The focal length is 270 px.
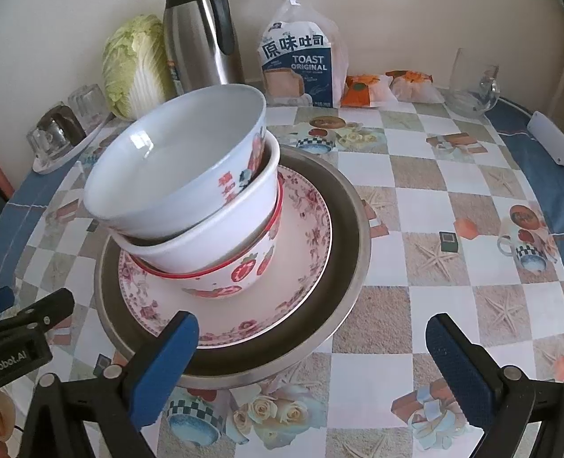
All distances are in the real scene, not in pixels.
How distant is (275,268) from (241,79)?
1.214 feet

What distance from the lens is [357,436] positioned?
5.99 inches

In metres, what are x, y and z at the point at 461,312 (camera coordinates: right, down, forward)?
(0.158, 0.075, 0.197)

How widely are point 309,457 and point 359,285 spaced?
0.445 feet

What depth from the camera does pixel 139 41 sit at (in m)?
0.341

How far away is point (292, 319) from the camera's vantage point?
0.163 meters

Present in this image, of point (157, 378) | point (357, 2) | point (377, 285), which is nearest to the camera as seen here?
point (157, 378)

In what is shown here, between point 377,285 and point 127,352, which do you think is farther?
point 377,285

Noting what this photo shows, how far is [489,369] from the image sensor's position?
5.7cm

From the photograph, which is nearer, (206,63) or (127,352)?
(127,352)

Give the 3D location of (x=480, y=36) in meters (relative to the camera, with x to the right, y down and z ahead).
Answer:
(0.382, -0.394, 0.333)

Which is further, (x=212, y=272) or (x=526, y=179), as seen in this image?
(x=526, y=179)

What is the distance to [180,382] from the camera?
5.43 inches

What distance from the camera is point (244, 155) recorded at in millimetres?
114

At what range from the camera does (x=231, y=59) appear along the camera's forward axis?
391mm

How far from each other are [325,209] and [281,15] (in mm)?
332

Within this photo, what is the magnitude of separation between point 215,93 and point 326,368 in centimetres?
21.4

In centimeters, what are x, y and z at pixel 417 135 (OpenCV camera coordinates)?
(19.5, -13.9, 34.8)

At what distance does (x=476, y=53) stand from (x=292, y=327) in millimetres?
609

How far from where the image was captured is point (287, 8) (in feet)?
1.053

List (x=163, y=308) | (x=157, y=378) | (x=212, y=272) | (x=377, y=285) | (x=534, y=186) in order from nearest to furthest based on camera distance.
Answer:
(x=157, y=378) < (x=212, y=272) < (x=163, y=308) < (x=377, y=285) < (x=534, y=186)

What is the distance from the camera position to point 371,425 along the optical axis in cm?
15.6

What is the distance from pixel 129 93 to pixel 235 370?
1.606 ft
